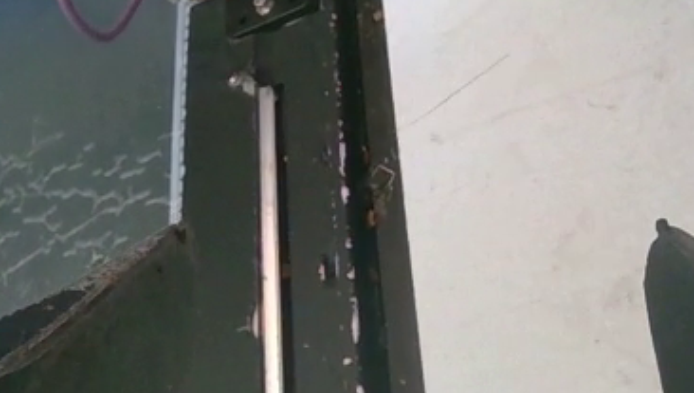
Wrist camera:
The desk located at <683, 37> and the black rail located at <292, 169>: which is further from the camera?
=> black rail
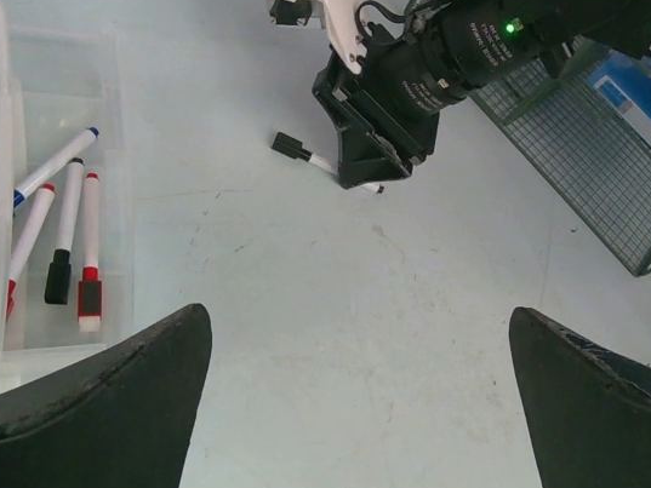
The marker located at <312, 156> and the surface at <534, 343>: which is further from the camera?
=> marker located at <312, 156>
